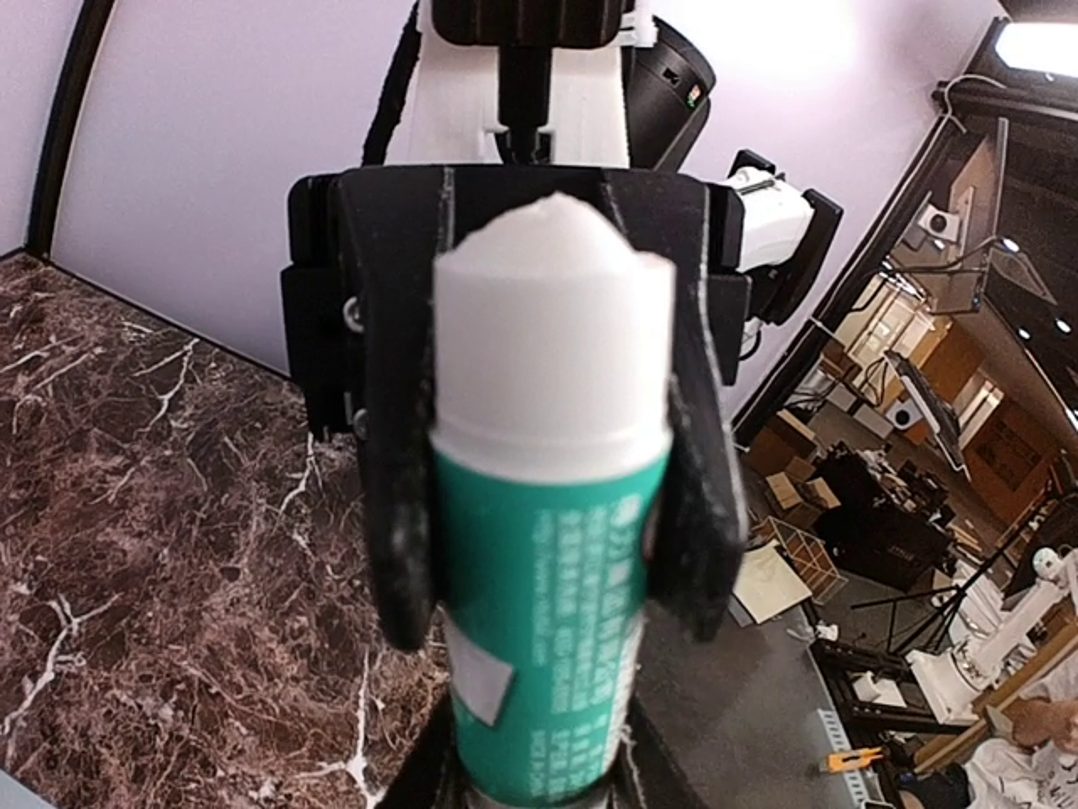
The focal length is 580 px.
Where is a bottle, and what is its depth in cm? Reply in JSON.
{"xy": [551, 312], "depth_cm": 4.2}
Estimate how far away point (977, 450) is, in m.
3.678
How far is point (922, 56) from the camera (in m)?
0.516
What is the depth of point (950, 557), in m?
3.183
